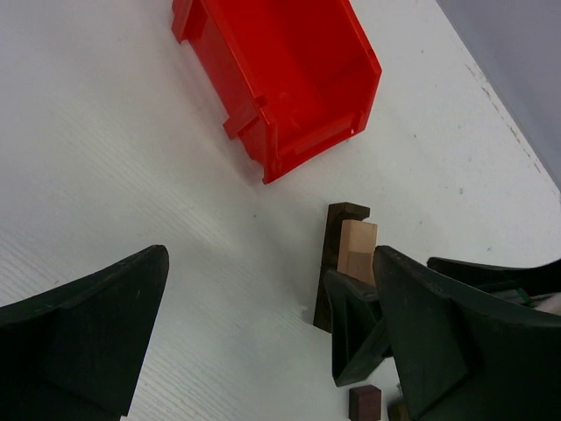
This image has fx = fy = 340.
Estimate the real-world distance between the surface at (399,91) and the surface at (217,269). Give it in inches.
11.5 in
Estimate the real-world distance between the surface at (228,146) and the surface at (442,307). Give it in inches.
9.9 in
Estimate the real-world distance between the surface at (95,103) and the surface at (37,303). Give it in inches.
8.8 in
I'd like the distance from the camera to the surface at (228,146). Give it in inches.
12.0 in
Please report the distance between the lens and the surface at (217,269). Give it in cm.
29.2 cm
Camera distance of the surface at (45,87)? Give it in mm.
247 mm
